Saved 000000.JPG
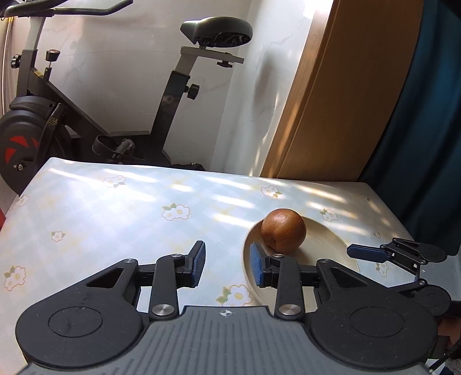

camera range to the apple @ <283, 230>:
0.276 m
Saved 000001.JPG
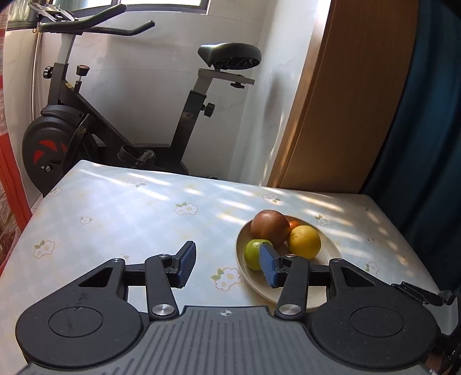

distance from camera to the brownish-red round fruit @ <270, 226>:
0.333 m
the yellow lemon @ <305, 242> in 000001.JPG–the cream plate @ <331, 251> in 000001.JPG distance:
0.083 m
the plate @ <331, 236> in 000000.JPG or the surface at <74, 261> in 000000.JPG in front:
the surface at <74, 261> in 000000.JPG
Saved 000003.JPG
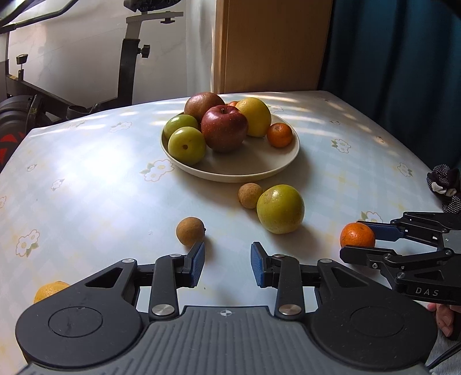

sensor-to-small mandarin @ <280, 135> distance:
0.292 m
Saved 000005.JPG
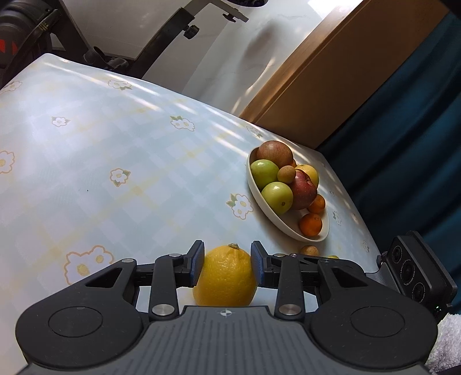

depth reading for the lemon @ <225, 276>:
0.130 m
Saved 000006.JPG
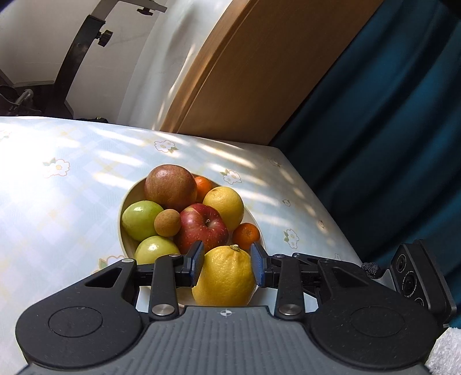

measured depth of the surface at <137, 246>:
0.200 m
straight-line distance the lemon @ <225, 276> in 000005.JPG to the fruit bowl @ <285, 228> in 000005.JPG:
0.168 m
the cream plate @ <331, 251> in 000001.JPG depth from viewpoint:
0.359 m
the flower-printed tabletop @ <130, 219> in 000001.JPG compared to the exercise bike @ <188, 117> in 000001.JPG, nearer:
the flower-printed tabletop
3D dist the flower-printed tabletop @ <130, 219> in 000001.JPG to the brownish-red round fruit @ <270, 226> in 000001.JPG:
0.240 m
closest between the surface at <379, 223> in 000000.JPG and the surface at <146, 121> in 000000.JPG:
the surface at <379, 223> in 000000.JPG
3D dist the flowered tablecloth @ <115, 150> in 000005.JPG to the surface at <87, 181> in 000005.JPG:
0.057 m
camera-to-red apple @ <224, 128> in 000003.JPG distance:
0.247 m
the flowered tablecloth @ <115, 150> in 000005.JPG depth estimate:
0.218 m
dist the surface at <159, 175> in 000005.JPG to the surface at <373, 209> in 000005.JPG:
0.720 m
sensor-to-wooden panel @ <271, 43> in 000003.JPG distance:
0.442 m
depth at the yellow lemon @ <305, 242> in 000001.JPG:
0.323 m
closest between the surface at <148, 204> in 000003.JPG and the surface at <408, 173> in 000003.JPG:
the surface at <148, 204> in 000003.JPG
